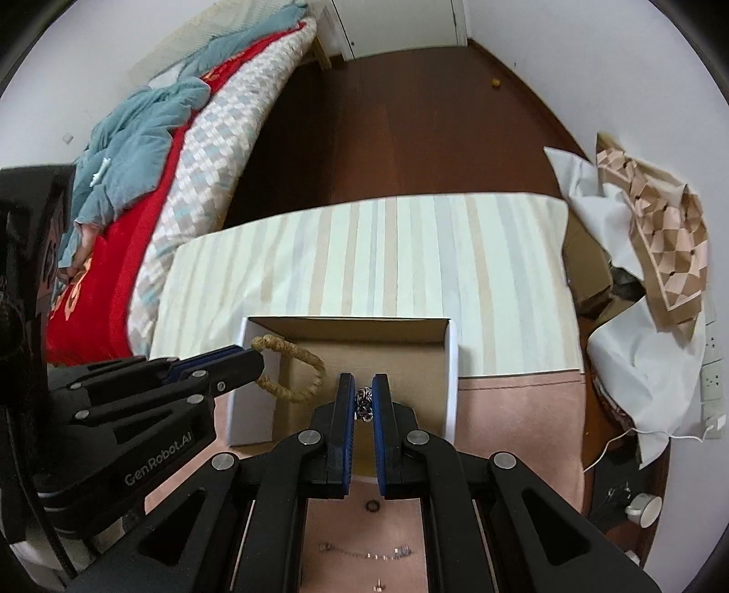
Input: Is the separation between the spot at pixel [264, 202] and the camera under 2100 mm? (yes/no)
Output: yes
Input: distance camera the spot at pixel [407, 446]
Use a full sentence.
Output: The estimated depth of the spot at pixel [407, 446] from the camera is 72 mm.
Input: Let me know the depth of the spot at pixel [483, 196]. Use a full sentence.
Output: In this image, the depth of the spot at pixel [483, 196] is roughly 301 mm.
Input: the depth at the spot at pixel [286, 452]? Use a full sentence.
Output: In this image, the depth of the spot at pixel [286, 452] is roughly 68 mm.
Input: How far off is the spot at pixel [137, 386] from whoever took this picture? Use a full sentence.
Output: The estimated depth of the spot at pixel [137, 386] from the camera is 111 mm.
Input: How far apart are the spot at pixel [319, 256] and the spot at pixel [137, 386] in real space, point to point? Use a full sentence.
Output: The spot at pixel [319, 256] and the spot at pixel [137, 386] are 250 mm apart.
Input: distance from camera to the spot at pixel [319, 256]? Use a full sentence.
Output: The distance between the lens and the spot at pixel [319, 256] is 327 mm.
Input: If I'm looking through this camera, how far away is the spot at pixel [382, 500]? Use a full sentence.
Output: In camera coordinates, the spot at pixel [382, 500] has a depth of 222 mm.
